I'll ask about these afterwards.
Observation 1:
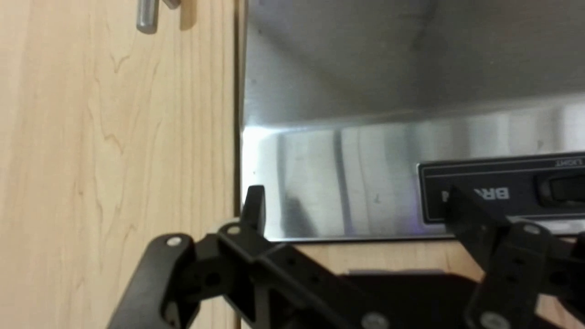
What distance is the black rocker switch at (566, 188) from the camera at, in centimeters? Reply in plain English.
It's about 15.4 centimetres away.
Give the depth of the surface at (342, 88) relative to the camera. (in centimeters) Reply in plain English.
Maybe 16.8 centimetres.
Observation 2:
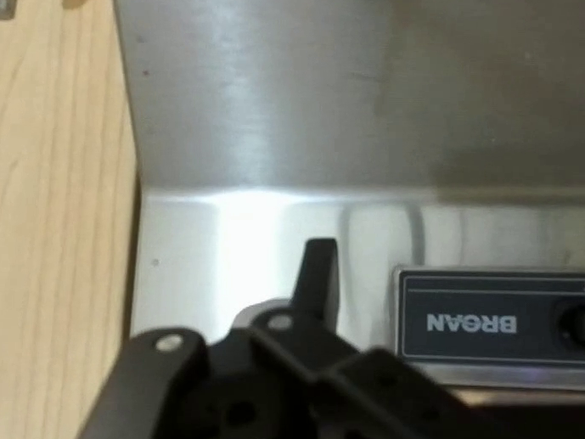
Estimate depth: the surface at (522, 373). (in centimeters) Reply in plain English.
It's roughly 19.3 centimetres from the lens.
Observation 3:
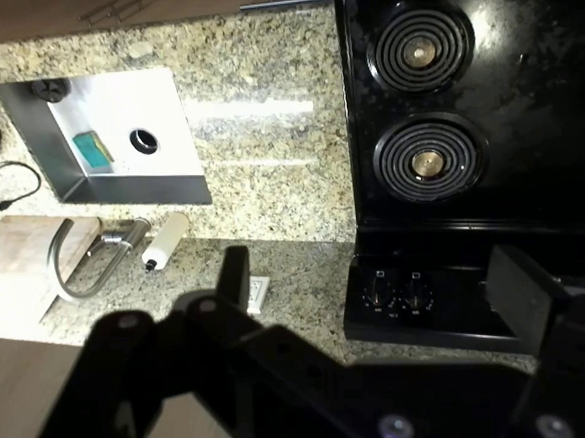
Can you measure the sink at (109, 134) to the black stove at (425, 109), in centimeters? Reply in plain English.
Just about 88.9 centimetres.
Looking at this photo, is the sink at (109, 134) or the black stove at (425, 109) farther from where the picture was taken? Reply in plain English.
The sink sits farther back.
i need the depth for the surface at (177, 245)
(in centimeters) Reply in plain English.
I'd say 139.9 centimetres.
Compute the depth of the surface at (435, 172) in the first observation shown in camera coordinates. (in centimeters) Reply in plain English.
Around 16.9 centimetres.
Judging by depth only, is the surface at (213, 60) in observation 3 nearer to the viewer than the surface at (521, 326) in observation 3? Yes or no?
No.
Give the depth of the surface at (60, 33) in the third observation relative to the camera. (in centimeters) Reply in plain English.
Around 104.1 centimetres.
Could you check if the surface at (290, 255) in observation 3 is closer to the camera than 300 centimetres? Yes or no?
Yes.
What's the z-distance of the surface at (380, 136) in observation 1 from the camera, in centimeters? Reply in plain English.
I'd say 17.9 centimetres.
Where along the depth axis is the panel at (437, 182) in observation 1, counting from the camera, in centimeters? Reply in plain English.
The depth is 16.8 centimetres.
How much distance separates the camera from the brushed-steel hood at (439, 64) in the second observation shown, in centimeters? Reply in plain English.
15.8 centimetres, roughly.
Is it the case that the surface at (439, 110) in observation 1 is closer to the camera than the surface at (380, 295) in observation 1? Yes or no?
No.
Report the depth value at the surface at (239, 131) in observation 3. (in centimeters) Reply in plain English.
109.0 centimetres or so.
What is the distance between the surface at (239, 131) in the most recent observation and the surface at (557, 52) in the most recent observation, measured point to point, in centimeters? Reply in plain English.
Just about 66.9 centimetres.
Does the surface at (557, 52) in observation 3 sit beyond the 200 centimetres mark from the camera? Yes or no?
No.
